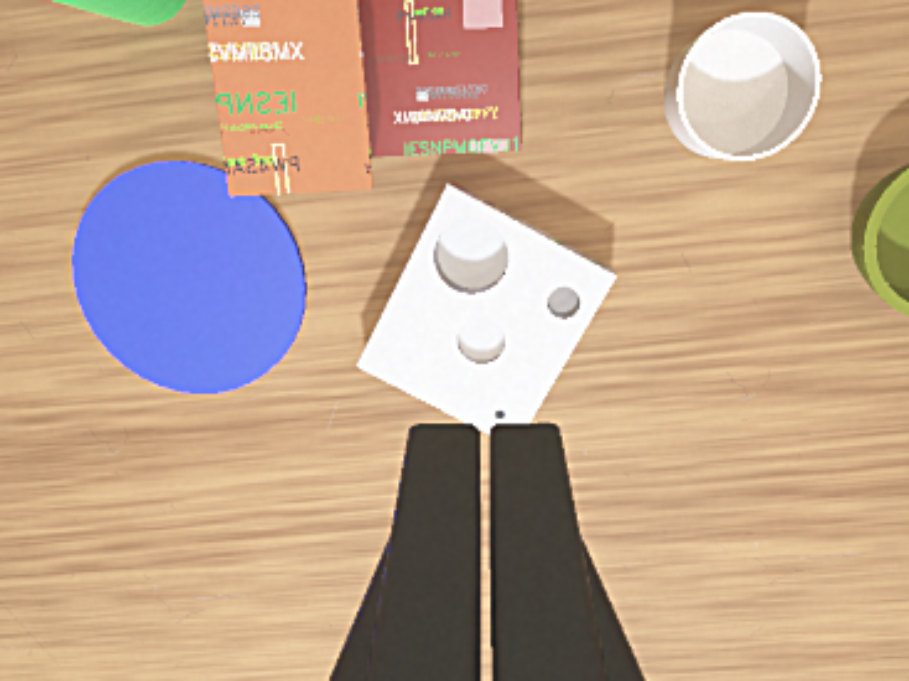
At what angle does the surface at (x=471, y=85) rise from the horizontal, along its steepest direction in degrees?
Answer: 0°
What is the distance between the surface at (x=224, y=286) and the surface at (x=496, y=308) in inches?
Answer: 5 in
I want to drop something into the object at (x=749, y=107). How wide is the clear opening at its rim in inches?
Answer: 2 in
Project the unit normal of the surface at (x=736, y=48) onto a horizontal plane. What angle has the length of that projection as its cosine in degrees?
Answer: 90°
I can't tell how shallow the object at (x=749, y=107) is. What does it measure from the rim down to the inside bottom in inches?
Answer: 1 in
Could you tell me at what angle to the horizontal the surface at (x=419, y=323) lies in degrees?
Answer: 0°
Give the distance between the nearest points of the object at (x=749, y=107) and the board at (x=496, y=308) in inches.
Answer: 2 in
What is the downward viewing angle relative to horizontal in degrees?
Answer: 74°
